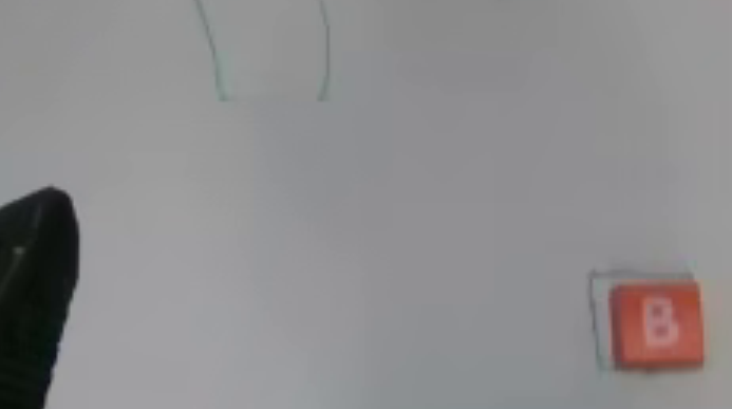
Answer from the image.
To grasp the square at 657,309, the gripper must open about 3.2 cm.
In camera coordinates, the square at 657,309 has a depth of 37.0 cm.
